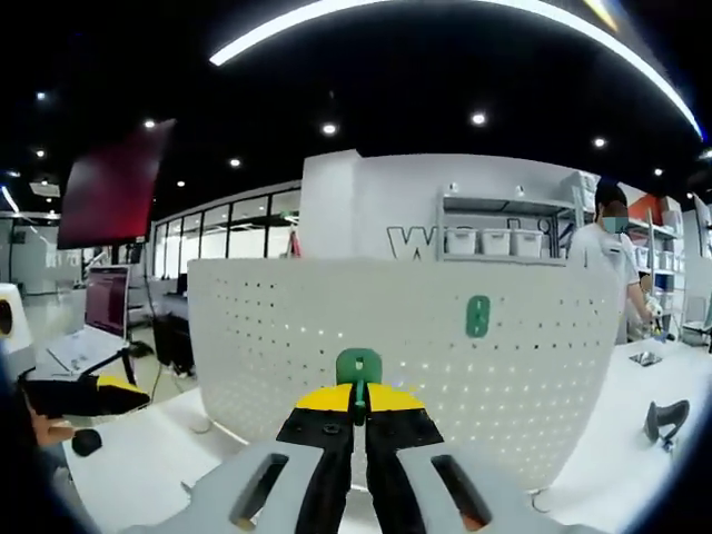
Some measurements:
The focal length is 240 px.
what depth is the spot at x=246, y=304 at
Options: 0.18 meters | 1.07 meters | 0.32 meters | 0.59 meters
0.32 meters
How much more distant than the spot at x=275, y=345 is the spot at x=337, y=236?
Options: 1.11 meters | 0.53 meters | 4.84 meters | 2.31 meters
2.31 meters
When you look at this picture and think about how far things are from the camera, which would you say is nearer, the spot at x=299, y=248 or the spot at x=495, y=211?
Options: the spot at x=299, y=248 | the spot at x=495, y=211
the spot at x=495, y=211
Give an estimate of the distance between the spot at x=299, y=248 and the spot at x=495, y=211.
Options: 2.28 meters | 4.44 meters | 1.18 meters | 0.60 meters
2.28 meters
